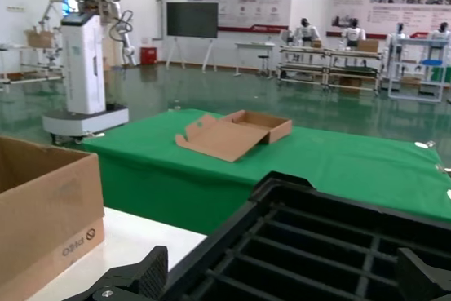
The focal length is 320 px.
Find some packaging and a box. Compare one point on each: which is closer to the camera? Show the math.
Packaging: pixel (41, 39), depth: about 519.5 cm
Box: pixel (51, 201), depth: about 45.6 cm
Comparison: 45.6 < 519.5
Closer to the camera: box
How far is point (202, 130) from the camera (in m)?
1.20
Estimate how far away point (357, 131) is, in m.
4.38
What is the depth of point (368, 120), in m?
4.97
